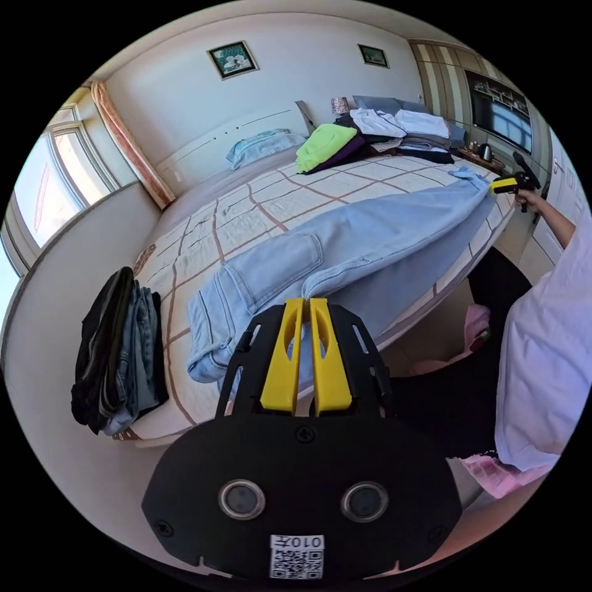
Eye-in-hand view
Prompt: By what amount is pixel column 280, row 147 deeper than pixel column 404, row 319? No need to be exact. Write numbers in words.
Response: One hundred fifteen centimetres

Prompt: What is the true 3D distance from pixel column 349, row 183 to pixel column 179, row 379? No need to be exact. Write numbers in words.
Response: Eighty-two centimetres

Prompt: Which has the larger depth value, pixel column 261, row 389 or pixel column 179, row 379?
Response: Pixel column 179, row 379

